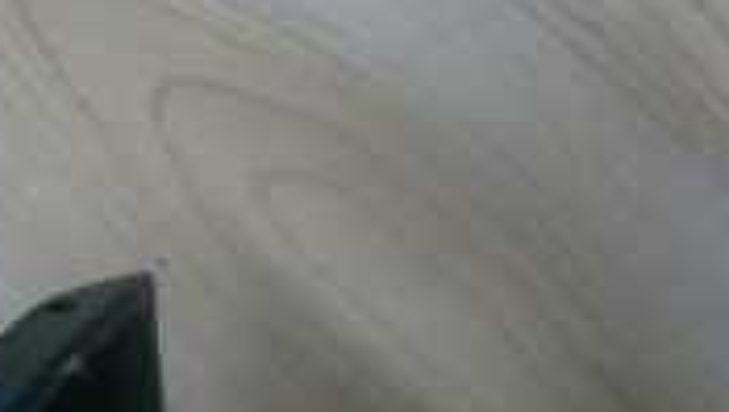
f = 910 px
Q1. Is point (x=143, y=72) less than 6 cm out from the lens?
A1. No.

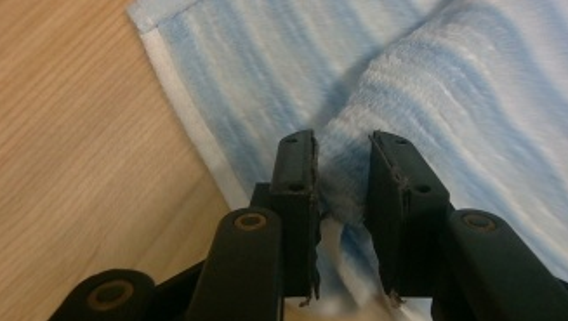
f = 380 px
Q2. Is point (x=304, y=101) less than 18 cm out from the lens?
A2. Yes.

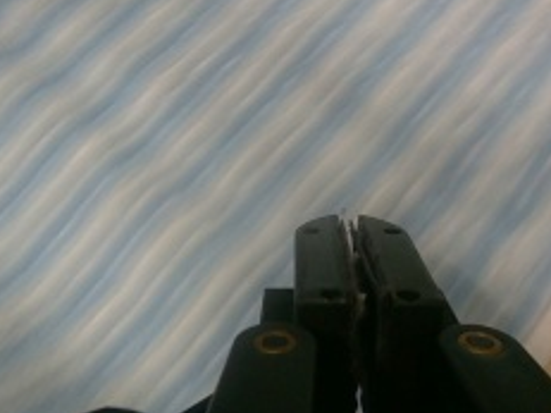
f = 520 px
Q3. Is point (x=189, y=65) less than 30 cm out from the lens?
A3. Yes.

